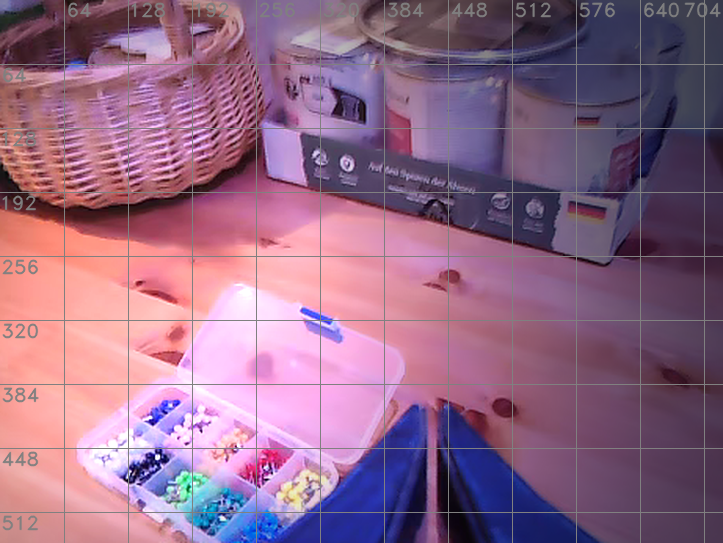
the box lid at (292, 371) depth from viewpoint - 43.6cm
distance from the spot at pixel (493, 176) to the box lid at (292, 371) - 20.1cm
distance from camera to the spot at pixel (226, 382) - 43.3cm
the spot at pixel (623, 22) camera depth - 55.9cm
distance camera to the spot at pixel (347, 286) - 50.1cm
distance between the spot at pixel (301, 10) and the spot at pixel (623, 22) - 35.0cm
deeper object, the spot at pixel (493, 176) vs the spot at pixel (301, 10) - The spot at pixel (301, 10)
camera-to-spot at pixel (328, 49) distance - 54.0cm
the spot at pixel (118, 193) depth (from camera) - 57.1cm
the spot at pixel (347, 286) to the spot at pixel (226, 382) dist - 11.3cm
